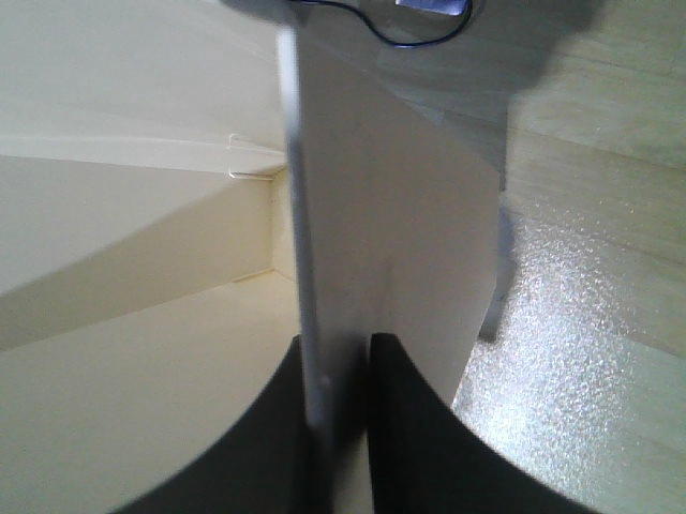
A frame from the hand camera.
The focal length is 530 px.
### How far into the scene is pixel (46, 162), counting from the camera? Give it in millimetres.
331 mm, roughly.

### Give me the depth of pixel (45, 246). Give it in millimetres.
Somewhere near 365 mm.

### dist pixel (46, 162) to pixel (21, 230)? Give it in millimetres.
Looks like 56 mm.

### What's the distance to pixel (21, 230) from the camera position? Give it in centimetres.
35.4 cm from the camera.

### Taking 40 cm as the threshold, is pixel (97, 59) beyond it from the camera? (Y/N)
N

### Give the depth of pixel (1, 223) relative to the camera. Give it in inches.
Its depth is about 13.7 in.

